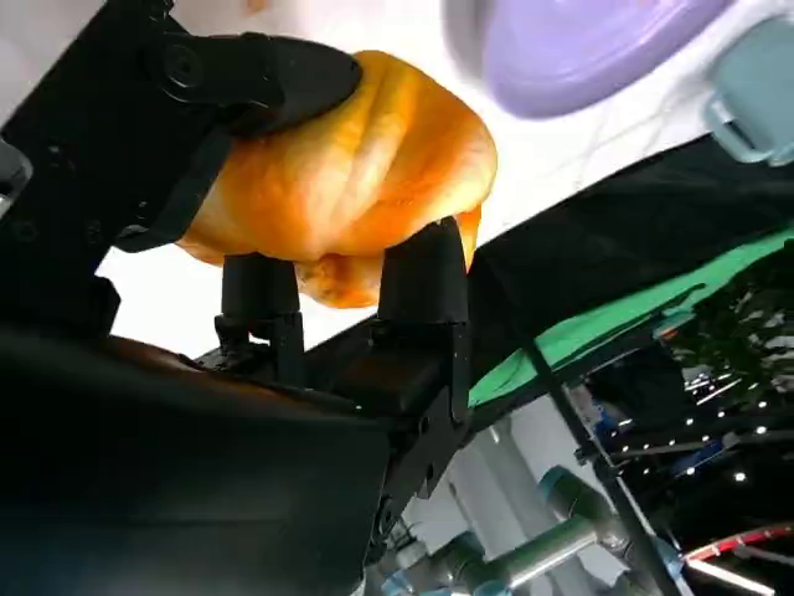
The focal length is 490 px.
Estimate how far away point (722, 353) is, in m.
3.513
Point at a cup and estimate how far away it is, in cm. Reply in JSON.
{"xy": [757, 87], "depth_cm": 38.4}
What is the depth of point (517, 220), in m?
0.505
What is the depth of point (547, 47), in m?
0.259
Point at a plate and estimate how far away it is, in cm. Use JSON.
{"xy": [583, 51], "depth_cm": 27.7}
